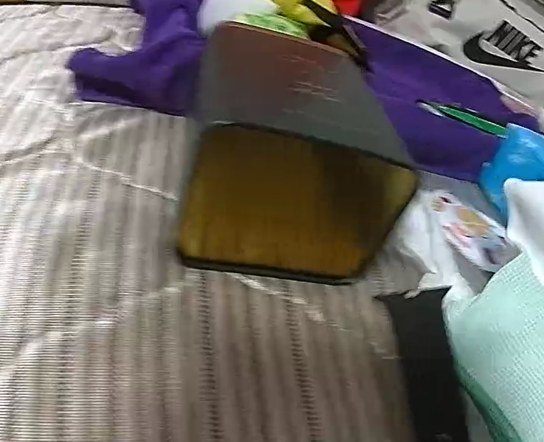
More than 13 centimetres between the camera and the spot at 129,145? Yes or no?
yes

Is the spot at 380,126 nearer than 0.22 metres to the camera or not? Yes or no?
yes

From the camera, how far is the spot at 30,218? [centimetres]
about 16.8 centimetres

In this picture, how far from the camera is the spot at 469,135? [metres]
about 0.295 metres

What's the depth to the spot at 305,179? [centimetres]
about 15.2 centimetres

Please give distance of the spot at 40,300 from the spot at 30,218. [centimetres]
about 4.3 centimetres

